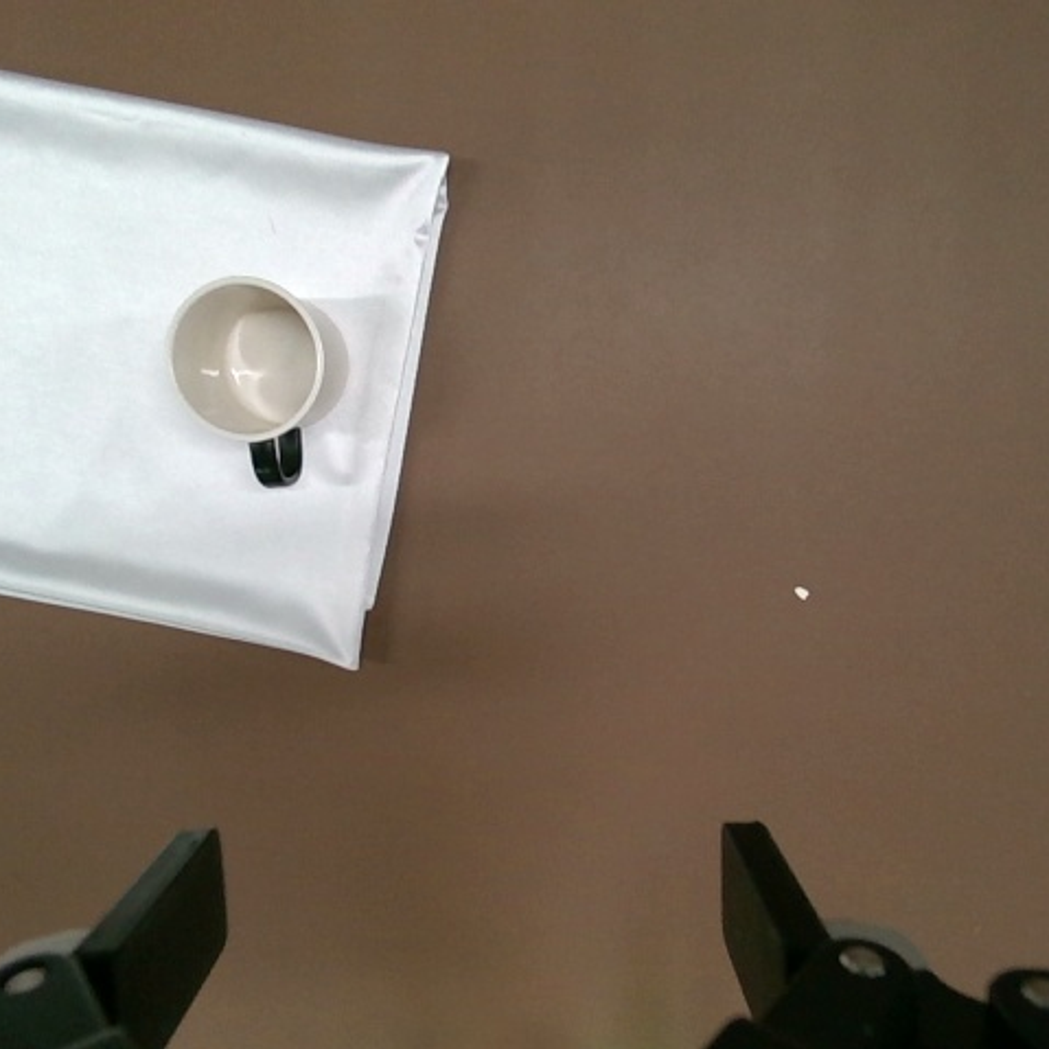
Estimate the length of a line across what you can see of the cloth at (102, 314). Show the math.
Real size ≈ 34.7 cm
Endpoints: (47, 602), (143, 100)
Size in pixels = √((143 − 47)² + (602 − 100)²) = 511 px
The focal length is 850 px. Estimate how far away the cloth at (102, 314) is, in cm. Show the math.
Depth = focal length × real size / size in pixels = 850 × 34.7 / 511 = 57.7 cm
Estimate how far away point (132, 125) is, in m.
0.553
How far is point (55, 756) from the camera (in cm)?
61.9
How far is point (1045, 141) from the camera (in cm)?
54.3
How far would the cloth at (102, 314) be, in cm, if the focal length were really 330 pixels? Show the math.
Depth = focal length × real size / size in pixels = 330 × 34.7 / 511 = 22.4 cm
